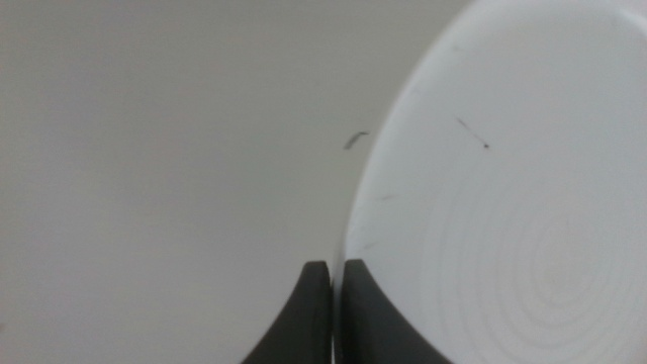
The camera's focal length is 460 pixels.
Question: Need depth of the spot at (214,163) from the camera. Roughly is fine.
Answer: 180 mm.

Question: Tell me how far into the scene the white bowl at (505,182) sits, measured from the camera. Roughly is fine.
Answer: 144 mm.

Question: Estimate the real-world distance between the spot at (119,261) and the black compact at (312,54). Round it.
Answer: No black compact in view.

